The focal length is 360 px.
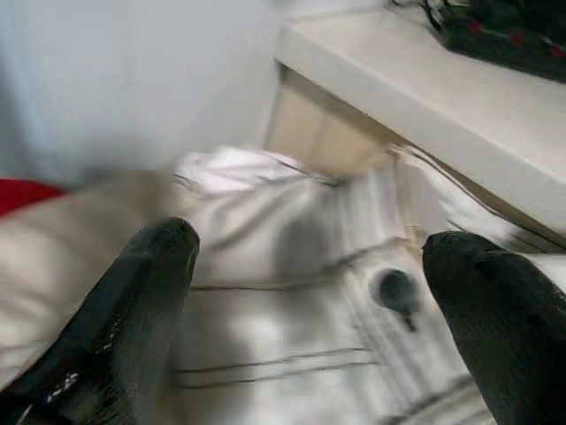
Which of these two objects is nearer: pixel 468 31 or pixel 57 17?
pixel 57 17

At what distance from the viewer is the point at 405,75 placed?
0.998 ft

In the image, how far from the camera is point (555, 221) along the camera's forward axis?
0.813 ft

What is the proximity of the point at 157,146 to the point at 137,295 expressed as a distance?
250mm

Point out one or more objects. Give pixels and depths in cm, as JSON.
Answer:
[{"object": "cream garment", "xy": [266, 302], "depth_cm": 16.0}]

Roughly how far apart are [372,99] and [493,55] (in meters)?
0.189

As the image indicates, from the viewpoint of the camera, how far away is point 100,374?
56 mm

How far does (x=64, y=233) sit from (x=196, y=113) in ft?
0.588

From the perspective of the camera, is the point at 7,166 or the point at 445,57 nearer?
the point at 7,166

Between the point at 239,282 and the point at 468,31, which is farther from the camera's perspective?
the point at 468,31

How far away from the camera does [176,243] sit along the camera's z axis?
0.089 metres

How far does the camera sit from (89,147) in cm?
24.3

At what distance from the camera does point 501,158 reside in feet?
0.836

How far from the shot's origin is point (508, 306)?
6.9 centimetres

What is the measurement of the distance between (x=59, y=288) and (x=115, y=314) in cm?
9.6

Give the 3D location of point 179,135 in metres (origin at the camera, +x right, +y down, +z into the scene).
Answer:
(-0.089, -0.063, 0.305)

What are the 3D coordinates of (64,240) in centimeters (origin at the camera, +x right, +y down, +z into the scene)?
(-9.4, 1.4, 15.2)

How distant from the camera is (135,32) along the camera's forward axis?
214 millimetres
